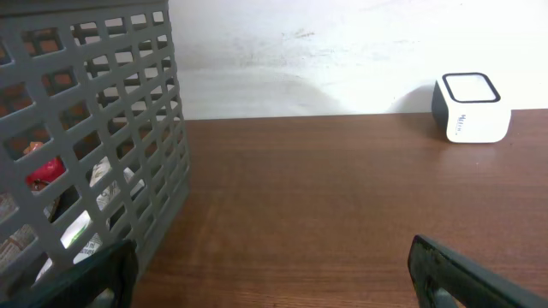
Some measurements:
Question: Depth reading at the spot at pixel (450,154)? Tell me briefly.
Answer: Depth: 445 mm.

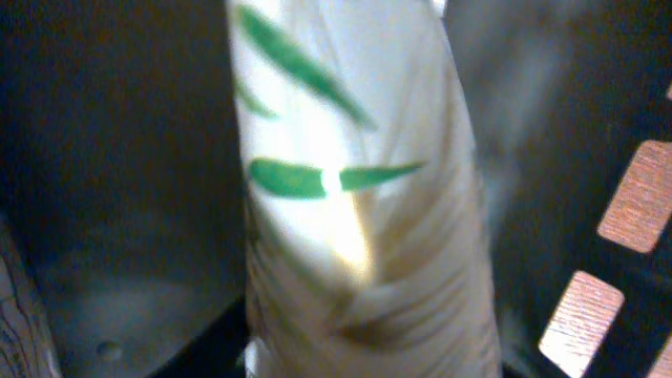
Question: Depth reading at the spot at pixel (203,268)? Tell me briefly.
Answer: Depth: 97 mm.

